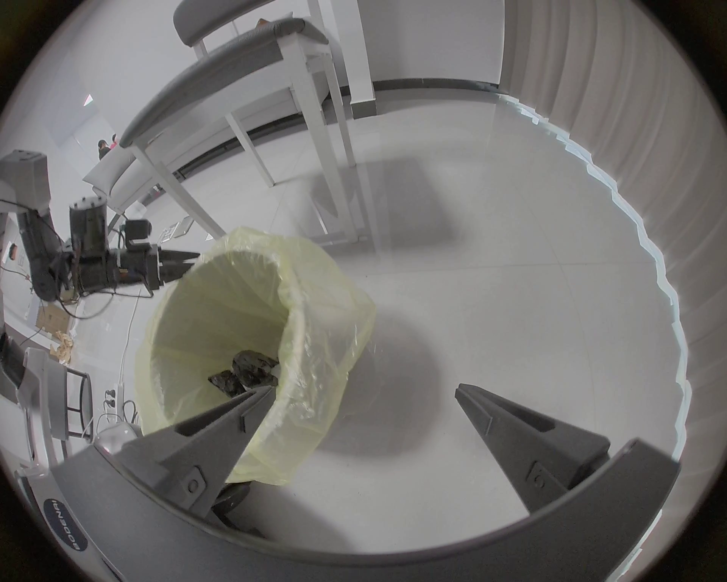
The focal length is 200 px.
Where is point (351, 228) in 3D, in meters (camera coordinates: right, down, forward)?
(-0.025, -0.143, 0.438)

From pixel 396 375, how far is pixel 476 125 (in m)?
1.165

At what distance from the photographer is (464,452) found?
0.835 ft

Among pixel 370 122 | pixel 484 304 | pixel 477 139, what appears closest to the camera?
pixel 484 304

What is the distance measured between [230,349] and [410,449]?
0.338 meters

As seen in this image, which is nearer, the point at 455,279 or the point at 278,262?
the point at 278,262

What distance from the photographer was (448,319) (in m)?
0.362

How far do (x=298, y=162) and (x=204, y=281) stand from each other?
762 mm

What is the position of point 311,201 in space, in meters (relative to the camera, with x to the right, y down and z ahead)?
(-0.164, -0.291, 0.590)

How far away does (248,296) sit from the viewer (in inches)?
9.54

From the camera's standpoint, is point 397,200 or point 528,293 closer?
point 528,293

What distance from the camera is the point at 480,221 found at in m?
0.450

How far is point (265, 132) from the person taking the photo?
1077 millimetres

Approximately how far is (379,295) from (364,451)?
11.77 inches

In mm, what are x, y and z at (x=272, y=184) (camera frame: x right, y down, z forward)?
(-360, -425, 682)

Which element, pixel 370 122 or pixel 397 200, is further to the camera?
pixel 370 122

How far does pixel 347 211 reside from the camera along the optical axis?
390 millimetres

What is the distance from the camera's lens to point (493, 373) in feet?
0.997

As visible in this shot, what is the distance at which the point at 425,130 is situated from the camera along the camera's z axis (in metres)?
0.719

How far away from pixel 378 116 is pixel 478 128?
21.18 inches

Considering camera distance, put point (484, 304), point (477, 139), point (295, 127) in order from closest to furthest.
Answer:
point (484, 304) → point (477, 139) → point (295, 127)

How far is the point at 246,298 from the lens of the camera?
0.802 ft

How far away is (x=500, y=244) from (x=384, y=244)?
28.7cm
